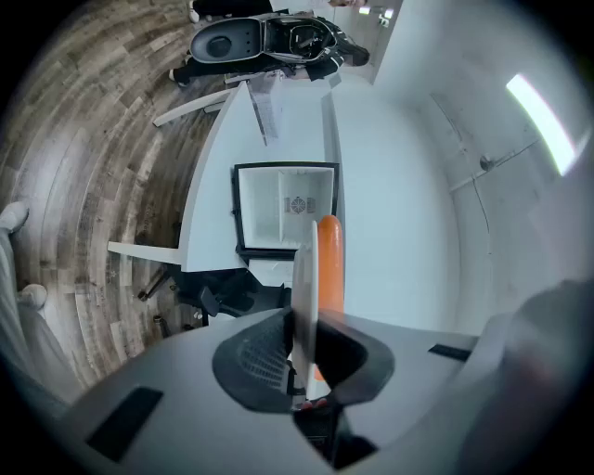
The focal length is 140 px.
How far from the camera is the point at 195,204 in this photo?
38.3 cm

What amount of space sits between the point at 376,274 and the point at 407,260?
400mm

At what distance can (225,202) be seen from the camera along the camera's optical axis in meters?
0.56

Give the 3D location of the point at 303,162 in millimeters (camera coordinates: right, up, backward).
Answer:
(28, 313, -549)

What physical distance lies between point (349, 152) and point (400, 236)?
1071 mm

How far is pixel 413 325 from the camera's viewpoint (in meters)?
1.10

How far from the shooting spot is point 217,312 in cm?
65.4

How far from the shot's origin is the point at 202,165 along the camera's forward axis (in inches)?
16.02

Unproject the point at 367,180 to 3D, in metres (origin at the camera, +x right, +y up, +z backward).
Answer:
(0.744, 0.602, -1.343)

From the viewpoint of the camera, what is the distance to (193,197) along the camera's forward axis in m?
0.39

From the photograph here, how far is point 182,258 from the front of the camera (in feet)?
1.17

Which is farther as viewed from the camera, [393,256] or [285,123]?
[285,123]

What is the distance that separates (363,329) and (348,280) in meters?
1.28

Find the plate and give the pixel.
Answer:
(305, 279)

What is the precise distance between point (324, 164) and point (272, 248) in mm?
455

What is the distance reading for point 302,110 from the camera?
146.9 centimetres

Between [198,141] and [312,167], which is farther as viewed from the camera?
[198,141]

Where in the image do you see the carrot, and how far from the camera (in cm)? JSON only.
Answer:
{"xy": [330, 269], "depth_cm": 11.5}

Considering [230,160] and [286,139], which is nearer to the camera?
[230,160]
